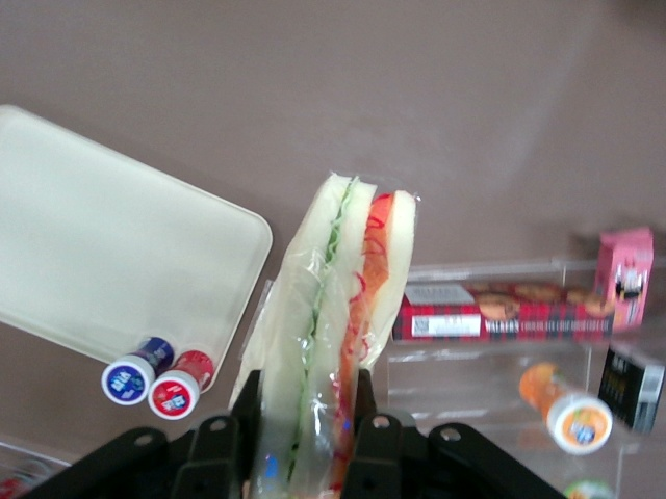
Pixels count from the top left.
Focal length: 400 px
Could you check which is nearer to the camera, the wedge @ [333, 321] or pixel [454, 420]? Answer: The wedge @ [333, 321]
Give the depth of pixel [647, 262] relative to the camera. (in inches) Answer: About 18.0in
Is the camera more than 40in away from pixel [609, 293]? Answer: No
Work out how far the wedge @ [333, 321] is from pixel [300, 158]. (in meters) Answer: About 0.385m
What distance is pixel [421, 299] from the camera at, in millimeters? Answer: About 437mm
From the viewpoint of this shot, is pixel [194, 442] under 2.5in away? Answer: No
